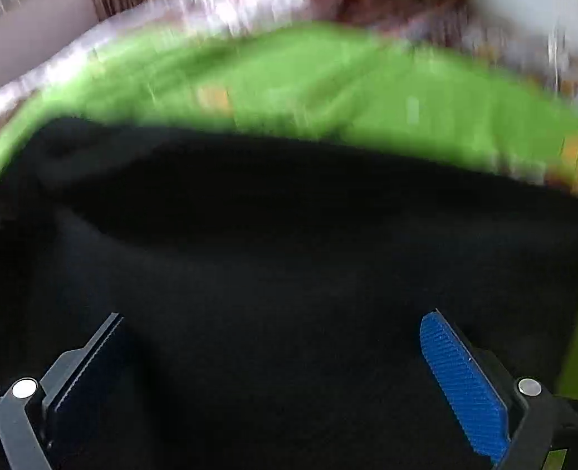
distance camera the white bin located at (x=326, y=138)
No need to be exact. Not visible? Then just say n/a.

n/a

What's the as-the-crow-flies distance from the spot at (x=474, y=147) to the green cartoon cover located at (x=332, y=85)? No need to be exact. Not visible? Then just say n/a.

approximately 16 cm

